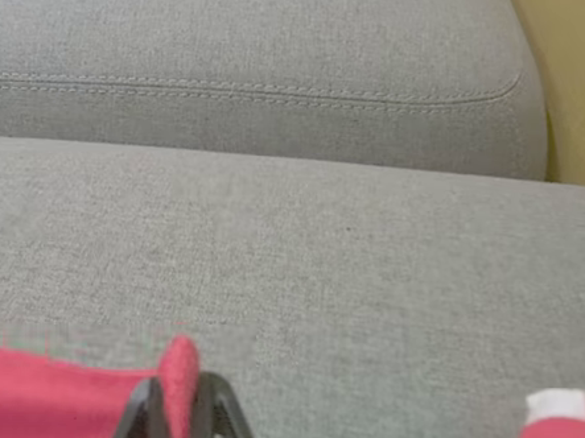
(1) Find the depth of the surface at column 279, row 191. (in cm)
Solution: ~27.0 cm
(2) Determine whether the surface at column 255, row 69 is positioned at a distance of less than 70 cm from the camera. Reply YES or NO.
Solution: YES
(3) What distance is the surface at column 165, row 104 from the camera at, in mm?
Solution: ~420 mm
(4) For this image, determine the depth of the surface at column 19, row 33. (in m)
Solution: ~0.436 m
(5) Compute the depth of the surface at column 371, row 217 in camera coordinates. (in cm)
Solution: ~25.8 cm
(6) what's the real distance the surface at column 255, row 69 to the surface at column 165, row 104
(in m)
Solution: ~0.059 m
